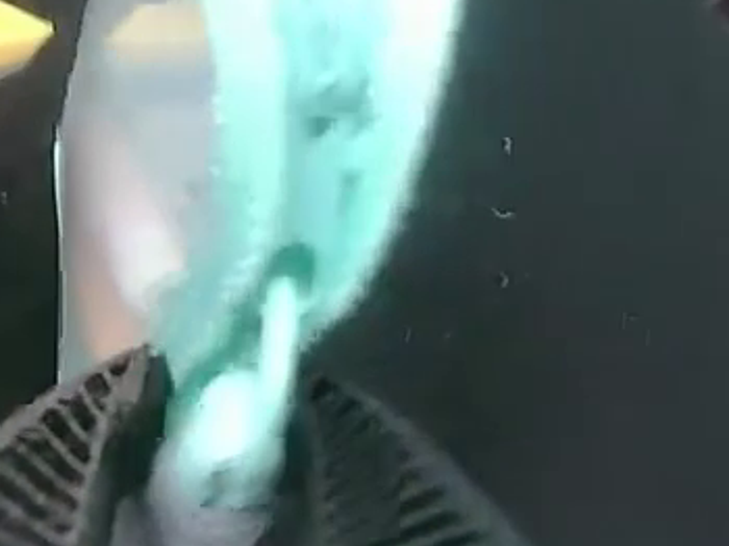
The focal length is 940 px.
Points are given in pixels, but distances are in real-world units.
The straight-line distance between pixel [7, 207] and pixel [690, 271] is 26 cm.
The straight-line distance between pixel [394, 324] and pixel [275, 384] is 21 cm.
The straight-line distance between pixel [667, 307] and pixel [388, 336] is 12 cm.
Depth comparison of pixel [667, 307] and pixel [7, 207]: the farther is pixel [667, 307].
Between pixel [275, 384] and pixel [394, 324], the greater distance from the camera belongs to pixel [394, 324].
